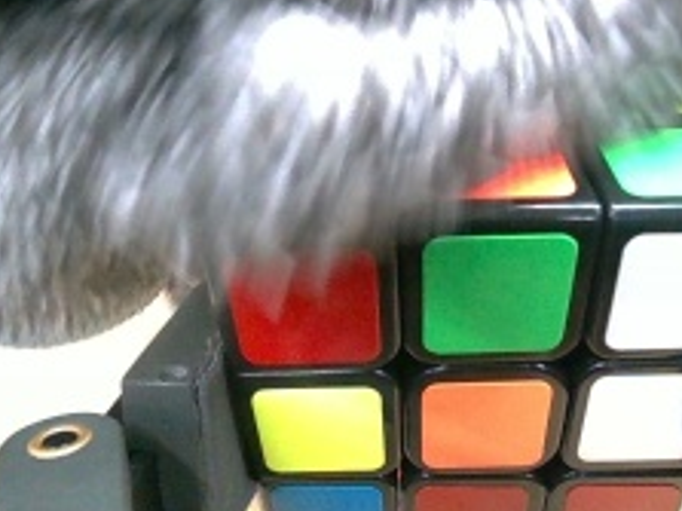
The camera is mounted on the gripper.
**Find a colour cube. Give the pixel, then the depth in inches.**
(496, 362), 3.0 in

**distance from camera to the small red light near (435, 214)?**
Not in frame.

